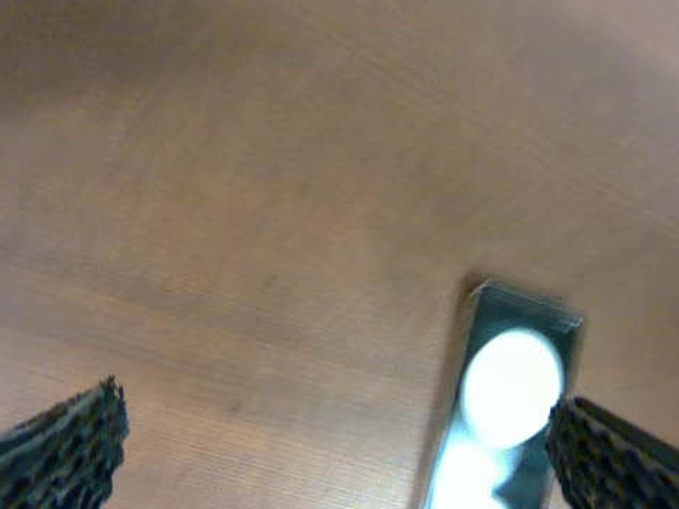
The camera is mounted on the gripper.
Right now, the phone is 175 millimetres from the gripper tips.
